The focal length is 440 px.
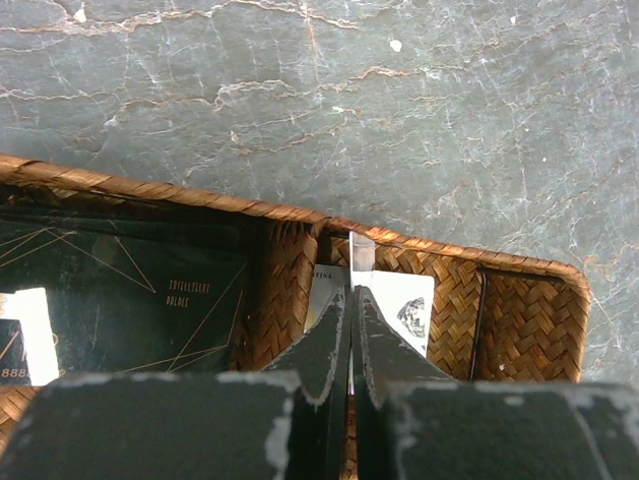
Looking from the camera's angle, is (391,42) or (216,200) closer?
(216,200)

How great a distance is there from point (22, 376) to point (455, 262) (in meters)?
0.219

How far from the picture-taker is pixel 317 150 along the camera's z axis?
237mm

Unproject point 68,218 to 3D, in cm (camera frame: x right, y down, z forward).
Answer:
(-8.8, -0.8, 16.2)

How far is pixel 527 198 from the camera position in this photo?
0.966 feet

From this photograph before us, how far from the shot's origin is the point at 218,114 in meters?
0.218

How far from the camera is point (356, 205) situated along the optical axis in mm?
246

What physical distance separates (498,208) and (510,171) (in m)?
0.028

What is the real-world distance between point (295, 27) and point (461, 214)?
0.146 meters

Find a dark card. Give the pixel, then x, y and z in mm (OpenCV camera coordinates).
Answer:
[104,291], at (-77, 18, 165)

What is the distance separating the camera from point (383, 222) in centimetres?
25.3

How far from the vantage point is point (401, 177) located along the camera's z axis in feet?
0.842

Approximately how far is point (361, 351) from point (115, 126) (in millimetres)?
166

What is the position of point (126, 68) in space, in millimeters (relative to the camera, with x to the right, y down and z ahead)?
(-85, -76, 203)

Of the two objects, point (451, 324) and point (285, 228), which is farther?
point (451, 324)

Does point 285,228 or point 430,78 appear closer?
point 285,228

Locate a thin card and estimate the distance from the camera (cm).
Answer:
(361,261), 16.2 cm

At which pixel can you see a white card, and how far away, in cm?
[398, 300], 23.0 cm

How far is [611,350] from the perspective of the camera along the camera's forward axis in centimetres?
33.3

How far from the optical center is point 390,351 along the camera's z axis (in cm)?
8.7
